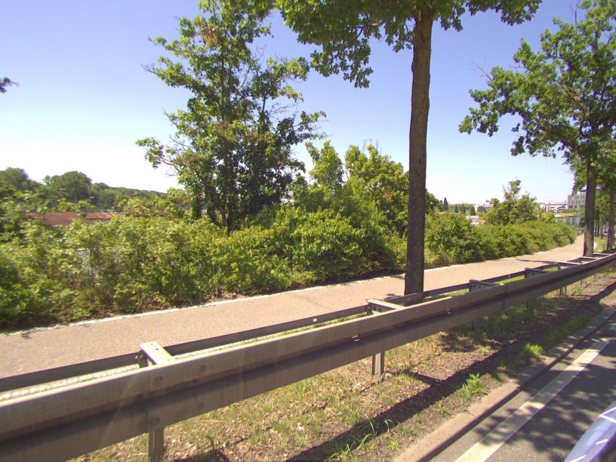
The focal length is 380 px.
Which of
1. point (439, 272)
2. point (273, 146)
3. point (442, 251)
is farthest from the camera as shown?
point (442, 251)

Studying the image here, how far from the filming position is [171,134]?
946cm

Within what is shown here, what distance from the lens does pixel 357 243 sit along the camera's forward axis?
8.99 metres

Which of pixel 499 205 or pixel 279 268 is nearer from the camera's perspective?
pixel 279 268

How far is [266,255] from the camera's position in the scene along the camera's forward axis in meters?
7.57

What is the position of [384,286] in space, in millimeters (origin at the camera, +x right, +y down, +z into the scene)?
(1567, 1095, 7930)

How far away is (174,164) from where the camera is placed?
7.86 metres

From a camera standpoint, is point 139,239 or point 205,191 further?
point 205,191

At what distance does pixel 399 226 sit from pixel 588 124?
284 inches

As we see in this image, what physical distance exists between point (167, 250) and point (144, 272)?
856 mm

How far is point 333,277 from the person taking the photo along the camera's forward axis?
833 cm

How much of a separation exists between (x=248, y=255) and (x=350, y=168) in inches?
325

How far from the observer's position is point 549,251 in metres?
19.8

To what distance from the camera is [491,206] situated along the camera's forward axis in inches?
1274

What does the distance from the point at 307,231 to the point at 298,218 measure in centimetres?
49

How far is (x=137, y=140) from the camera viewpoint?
838 centimetres

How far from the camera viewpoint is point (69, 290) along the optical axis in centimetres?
535

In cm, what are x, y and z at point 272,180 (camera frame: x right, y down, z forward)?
(-99, -134, 1054)

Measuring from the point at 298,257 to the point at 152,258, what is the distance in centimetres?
306

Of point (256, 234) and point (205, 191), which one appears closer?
point (256, 234)

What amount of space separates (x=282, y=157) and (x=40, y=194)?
4985mm

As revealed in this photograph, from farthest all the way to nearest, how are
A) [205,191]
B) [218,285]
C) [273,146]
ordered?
[205,191]
[273,146]
[218,285]

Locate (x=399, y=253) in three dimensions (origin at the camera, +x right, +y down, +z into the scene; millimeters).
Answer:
(2387, 561, 10019)
